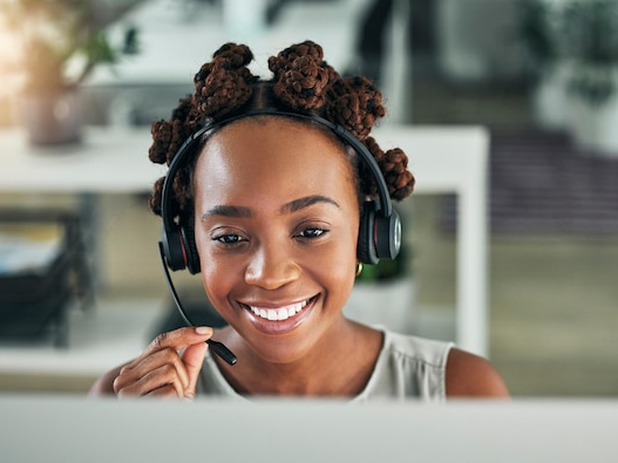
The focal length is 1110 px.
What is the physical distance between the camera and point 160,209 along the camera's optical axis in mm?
555

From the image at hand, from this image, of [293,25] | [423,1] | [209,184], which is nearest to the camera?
[209,184]

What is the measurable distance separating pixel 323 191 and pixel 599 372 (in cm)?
176

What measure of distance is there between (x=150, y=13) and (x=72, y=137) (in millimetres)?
623

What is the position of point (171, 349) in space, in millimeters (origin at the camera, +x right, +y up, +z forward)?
(-64, -55, 514)

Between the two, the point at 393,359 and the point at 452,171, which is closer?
the point at 393,359

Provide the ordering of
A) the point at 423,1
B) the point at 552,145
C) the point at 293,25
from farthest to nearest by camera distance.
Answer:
the point at 423,1, the point at 552,145, the point at 293,25

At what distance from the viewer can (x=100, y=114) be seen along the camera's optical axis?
2023 mm

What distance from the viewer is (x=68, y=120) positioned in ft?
5.48

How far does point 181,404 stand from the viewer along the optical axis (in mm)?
266

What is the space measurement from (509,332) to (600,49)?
149 centimetres

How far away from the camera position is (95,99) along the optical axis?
2.01 metres

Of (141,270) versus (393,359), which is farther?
(141,270)

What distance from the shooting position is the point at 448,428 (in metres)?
0.26

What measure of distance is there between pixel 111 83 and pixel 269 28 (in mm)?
553

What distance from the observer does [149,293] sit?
207 cm

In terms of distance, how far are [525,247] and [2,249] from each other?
144 cm

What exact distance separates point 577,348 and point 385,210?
5.92ft

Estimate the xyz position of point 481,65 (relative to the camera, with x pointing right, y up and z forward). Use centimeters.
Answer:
(66, 63, 423)

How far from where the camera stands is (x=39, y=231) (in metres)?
1.89

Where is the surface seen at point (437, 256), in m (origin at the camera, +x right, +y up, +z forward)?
(0.32, -0.06, 2.78)

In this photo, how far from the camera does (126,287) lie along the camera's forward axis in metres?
2.25
